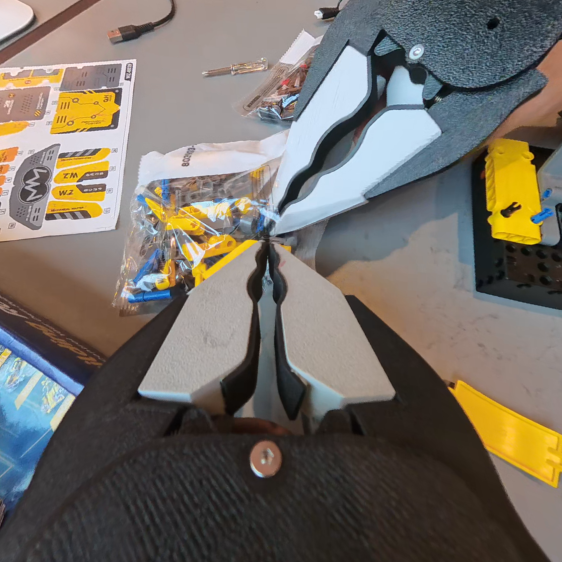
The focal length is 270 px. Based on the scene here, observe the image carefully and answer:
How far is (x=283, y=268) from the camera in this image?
0.110 metres

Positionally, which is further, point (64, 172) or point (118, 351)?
point (64, 172)

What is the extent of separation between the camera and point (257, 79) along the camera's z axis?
0.786 feet

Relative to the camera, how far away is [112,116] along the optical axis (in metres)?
0.218

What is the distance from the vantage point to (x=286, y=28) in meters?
0.268

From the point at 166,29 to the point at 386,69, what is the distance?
26.5 cm

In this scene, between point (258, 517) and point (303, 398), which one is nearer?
point (258, 517)

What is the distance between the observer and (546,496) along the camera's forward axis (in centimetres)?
14.1

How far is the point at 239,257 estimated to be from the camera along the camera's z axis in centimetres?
11.5

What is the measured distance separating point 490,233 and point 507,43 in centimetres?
10.3

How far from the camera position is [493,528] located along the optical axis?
0.047 m

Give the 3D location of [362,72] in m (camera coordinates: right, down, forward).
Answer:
(0.038, -0.099, 0.126)

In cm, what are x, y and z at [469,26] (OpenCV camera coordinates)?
(7.1, -9.8, 10.3)

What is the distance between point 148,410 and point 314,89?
158mm

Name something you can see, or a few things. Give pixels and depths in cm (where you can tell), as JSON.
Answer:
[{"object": "sticker sheet", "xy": [41, 151], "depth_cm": 20.1}, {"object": "small screwdriver", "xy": [236, 67], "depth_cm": 23.8}, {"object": "cable", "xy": [172, 4]}, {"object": "yellow flat panel", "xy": [511, 436], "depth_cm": 14.7}]

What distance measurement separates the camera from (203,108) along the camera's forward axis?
22.4 cm

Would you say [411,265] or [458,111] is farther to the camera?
[411,265]

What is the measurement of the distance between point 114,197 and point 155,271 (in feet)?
0.273
